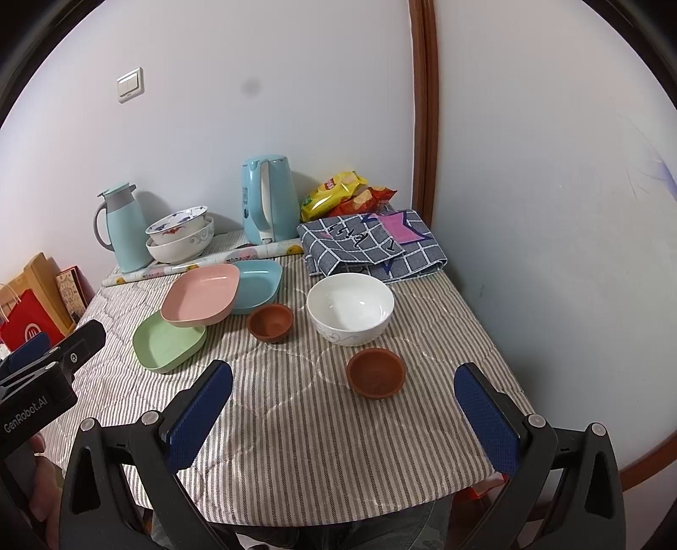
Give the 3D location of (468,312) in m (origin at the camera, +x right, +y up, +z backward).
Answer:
(0.219, -0.042, -0.420)

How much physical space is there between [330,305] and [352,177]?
0.36 metres

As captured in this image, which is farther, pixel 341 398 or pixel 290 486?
pixel 341 398

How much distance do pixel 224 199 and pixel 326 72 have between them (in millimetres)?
446

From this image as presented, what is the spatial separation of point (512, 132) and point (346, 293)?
0.43m

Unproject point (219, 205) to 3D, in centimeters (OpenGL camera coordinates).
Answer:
(-35.2, 23.5, -65.3)

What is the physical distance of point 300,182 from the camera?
670 mm

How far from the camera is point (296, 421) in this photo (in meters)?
0.28

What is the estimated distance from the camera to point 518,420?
0.207 feet

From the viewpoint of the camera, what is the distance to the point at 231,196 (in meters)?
0.65

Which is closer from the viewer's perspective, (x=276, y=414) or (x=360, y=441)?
(x=360, y=441)

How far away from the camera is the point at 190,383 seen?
312 mm

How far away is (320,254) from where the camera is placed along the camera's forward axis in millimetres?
462

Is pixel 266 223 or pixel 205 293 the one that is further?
pixel 266 223

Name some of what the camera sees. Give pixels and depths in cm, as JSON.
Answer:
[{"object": "brown bowl", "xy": [375, 372], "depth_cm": 32.0}, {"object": "striped tabletop", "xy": [296, 423], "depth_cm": 27.9}]

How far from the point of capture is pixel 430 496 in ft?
0.66

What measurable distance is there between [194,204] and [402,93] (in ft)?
2.17

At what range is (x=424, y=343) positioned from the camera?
0.37m
